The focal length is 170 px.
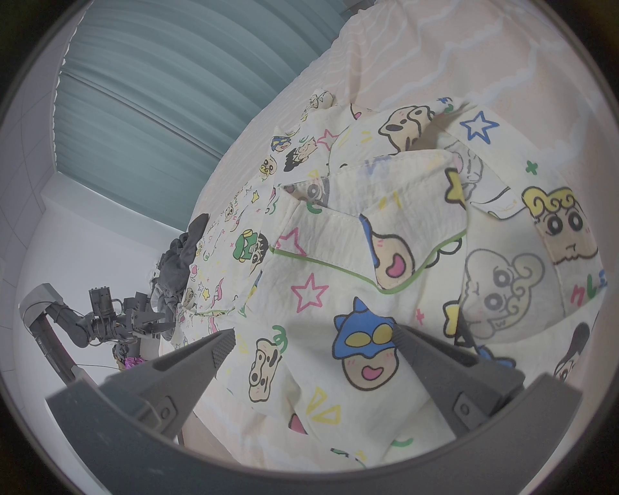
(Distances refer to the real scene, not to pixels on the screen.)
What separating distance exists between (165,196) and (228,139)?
118.6 centimetres

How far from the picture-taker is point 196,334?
22.4 centimetres

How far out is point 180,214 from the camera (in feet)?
6.54

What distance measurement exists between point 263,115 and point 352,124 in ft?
2.82

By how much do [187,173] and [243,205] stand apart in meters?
1.91

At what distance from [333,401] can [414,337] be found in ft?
0.19

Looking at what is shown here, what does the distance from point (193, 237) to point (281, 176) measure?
0.48m

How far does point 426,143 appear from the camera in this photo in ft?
0.32

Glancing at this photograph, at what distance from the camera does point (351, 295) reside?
0.343 feet

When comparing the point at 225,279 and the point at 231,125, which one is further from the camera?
the point at 231,125

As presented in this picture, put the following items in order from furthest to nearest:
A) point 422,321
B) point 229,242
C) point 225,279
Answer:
point 229,242 → point 225,279 → point 422,321

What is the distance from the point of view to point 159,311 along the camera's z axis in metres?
0.45

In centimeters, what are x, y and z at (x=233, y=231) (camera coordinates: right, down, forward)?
(-12.8, -2.7, 27.0)

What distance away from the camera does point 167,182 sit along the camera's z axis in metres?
1.55

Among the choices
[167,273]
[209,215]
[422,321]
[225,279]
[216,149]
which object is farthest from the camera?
[216,149]

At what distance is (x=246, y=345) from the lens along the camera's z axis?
128mm

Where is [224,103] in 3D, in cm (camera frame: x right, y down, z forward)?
(-70.5, -119.6, 103.5)

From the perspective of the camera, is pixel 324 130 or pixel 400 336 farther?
pixel 324 130

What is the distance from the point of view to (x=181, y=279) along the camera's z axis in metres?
0.45

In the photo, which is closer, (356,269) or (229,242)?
(356,269)

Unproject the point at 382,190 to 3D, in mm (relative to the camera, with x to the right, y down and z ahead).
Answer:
(47, -36, 99)

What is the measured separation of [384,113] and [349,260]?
11.7cm

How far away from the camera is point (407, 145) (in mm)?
88
